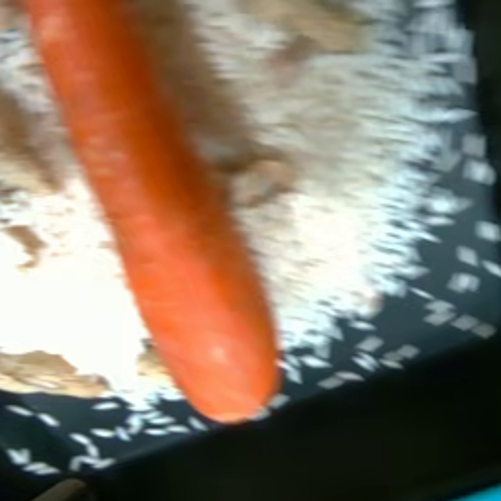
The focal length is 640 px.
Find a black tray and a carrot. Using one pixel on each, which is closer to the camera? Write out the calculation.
Black tray: pixel (267, 486), depth ≈ 19.4 cm
Carrot: pixel (194, 278), depth ≈ 13.5 cm
Comparison: 13.5 < 19.4
Closer to the camera: carrot
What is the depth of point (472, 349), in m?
0.203
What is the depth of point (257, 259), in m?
0.166
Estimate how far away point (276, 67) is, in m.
0.140
